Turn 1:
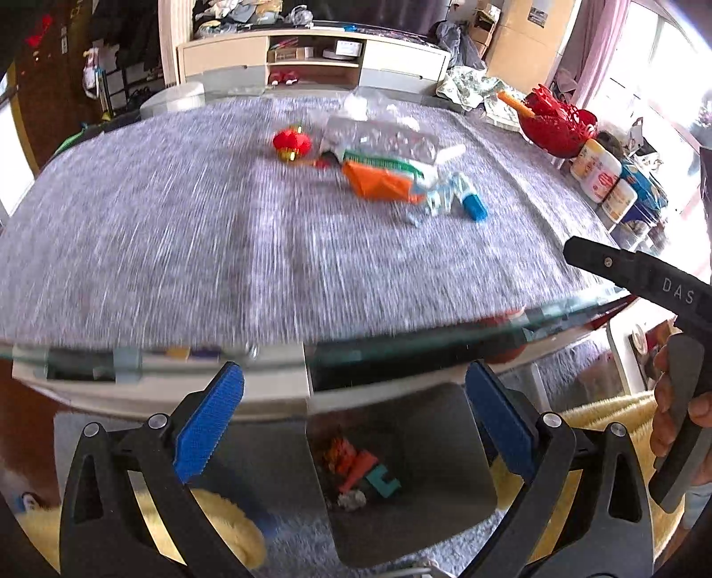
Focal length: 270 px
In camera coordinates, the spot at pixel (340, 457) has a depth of 405 millimeters.
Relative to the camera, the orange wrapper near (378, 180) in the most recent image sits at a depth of 212 millimeters.
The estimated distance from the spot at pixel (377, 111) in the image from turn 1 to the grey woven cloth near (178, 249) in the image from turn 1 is 264 millimeters.
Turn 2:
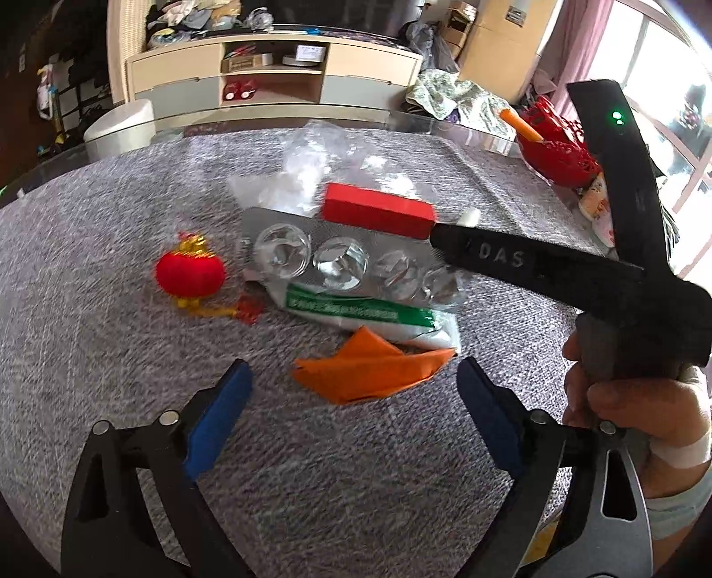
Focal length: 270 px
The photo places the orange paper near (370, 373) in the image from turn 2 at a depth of 109 millimeters.
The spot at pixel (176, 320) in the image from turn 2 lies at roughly 119 millimeters from the camera.
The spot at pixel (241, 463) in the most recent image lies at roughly 89 millimeters from the camera.
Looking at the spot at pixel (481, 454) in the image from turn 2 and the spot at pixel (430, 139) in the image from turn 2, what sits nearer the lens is the spot at pixel (481, 454) in the image from turn 2.
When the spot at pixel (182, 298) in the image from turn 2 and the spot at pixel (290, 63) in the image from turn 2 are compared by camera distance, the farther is the spot at pixel (290, 63) in the image from turn 2.
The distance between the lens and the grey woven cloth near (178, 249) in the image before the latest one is 165 millimeters.
